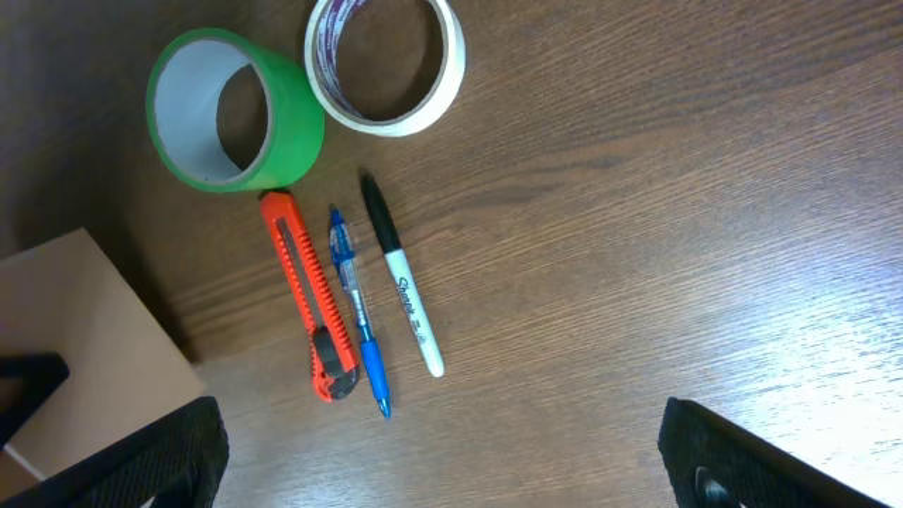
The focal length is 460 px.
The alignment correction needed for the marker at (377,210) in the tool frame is 4.6 cm left and 2.5 cm down.
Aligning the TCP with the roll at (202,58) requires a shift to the left.
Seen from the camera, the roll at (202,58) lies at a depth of 27.1 cm.
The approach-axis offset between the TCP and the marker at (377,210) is 20.2 cm.
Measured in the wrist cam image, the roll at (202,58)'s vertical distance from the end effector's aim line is 6.4 cm up.
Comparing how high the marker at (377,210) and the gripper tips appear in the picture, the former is higher.
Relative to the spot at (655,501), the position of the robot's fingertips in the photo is higher.
